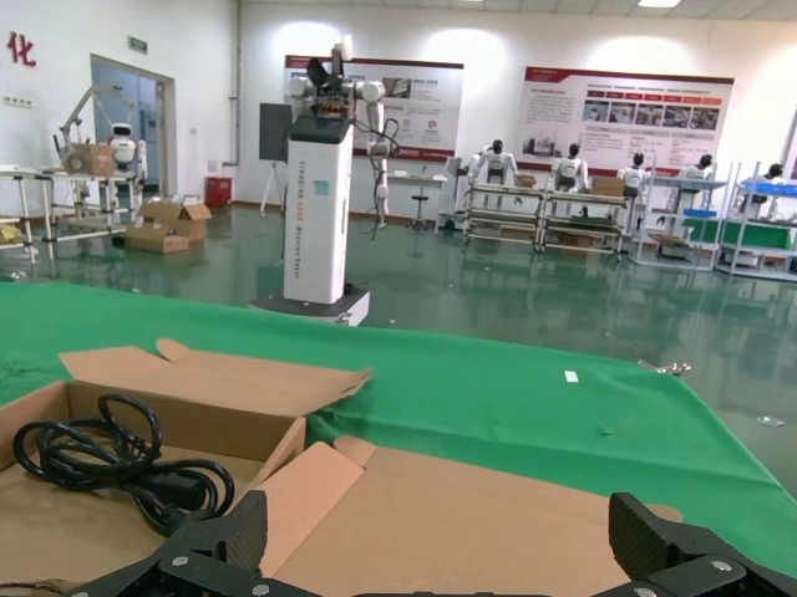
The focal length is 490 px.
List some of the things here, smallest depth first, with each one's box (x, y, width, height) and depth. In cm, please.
- open cardboard box: [258, 438, 370, 159], 36.9 cm
- black power cable: [12, 394, 222, 142], 43.2 cm
- open cardboard box: [0, 340, 370, 242], 45.0 cm
- white humanoid robot: [252, 36, 139, 290], 241.0 cm
- metal shelf rack: [44, 172, 93, 71], 469.1 cm
- green exit sign: [128, 36, 20, 19], 549.3 cm
- white humanoid robot: [736, 164, 51, 56], 572.1 cm
- white humanoid robot: [613, 153, 37, 82], 600.3 cm
- metal shelf rack: [630, 162, 100, 110], 610.9 cm
- white humanoid robot: [547, 143, 42, 72], 628.0 cm
- wall poster: [514, 67, 219, 108], 628.4 cm
- white humanoid robot: [468, 139, 50, 70], 634.5 cm
- wall poster: [284, 56, 179, 106], 652.7 cm
- black tripod screen: [259, 103, 34, 59], 661.6 cm
- stool: [407, 194, 23, 37], 679.6 cm
- red box: [205, 177, 27, 31], 679.6 cm

